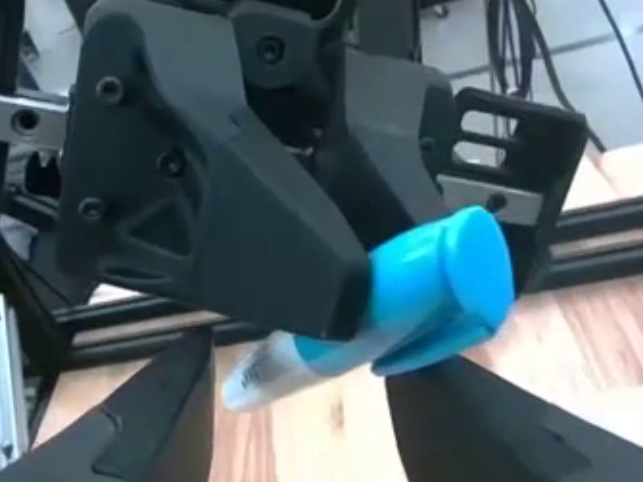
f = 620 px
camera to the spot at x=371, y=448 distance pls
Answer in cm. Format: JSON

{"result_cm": 44.8}

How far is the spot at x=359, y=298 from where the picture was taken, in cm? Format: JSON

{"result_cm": 7.9}

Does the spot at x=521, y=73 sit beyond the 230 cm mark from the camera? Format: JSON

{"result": false}

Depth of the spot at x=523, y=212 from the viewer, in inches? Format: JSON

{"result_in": 7.0}

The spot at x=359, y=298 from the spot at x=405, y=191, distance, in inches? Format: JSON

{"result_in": 1.2}

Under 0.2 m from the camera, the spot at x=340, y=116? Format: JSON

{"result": true}

